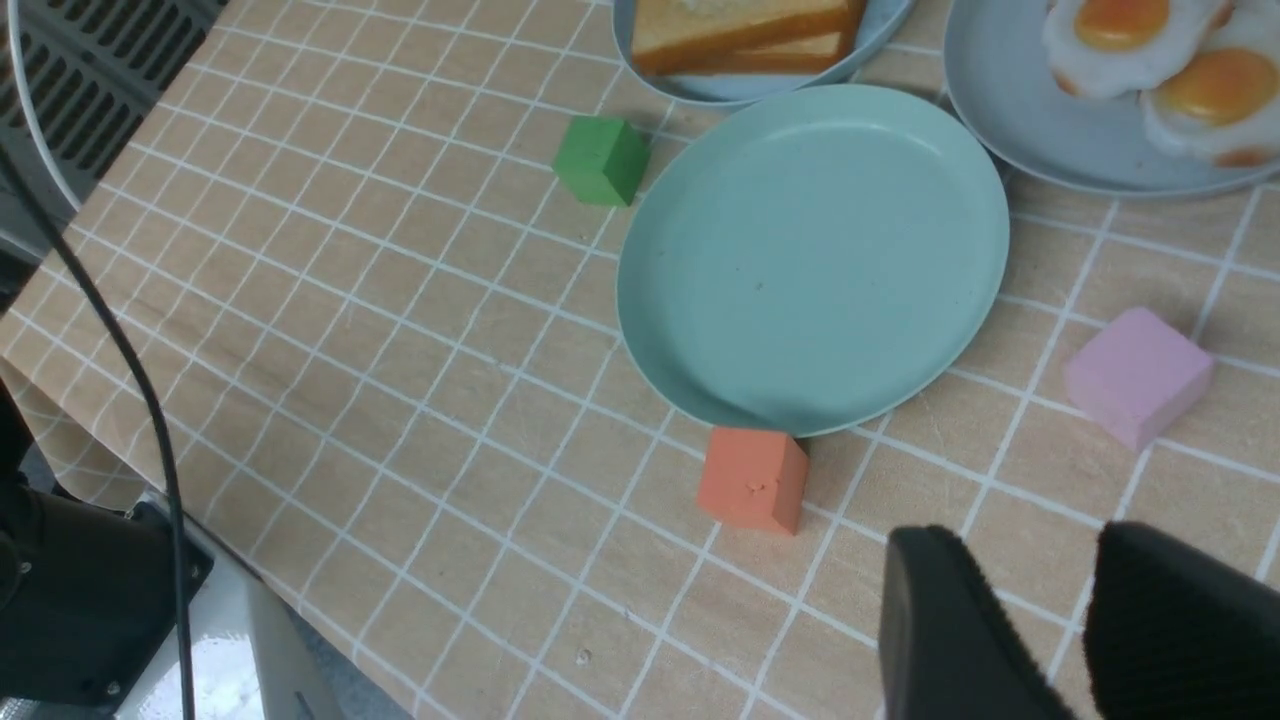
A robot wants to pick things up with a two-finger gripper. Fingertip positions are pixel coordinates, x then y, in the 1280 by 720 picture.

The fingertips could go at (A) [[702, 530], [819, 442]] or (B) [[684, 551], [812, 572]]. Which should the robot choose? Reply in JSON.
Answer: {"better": "A", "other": "slips"}

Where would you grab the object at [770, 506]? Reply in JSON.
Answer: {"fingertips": [[761, 556], [764, 422]]}

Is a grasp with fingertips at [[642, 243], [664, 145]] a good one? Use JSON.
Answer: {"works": false, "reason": "slips"}

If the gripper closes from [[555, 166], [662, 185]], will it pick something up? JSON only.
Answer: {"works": true}

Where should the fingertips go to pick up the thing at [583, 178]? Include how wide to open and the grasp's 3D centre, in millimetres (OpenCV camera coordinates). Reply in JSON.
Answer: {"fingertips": [[558, 222], [664, 123]], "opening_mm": 81, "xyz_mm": [-27, -114, 507]}

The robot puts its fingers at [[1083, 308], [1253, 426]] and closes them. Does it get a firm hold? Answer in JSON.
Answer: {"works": true}

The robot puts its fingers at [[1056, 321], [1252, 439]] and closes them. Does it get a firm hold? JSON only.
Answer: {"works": true}

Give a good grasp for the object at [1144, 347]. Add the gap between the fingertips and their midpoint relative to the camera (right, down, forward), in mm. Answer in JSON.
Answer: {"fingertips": [[1077, 439], [1194, 338]], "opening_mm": 59, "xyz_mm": [185, 5, 354]}

